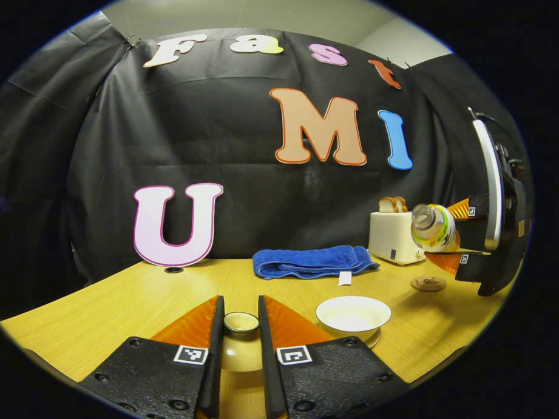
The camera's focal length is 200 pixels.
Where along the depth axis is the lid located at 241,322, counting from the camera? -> It's roughly 11.7 centimetres from the lens.
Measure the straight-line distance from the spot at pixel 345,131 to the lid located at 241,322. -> My estimate is 73.2 centimetres.
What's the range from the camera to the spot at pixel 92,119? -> It's 39.2 centimetres away.
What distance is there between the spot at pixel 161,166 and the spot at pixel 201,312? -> About 63.2 centimetres, straight-line.
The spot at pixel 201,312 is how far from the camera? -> 10.9 centimetres or so.
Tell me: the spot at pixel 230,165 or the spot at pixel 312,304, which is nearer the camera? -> The spot at pixel 312,304.
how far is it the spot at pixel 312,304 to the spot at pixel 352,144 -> About 62.3 centimetres.
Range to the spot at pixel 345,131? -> The camera is 64.7 centimetres from the spot at pixel 345,131.
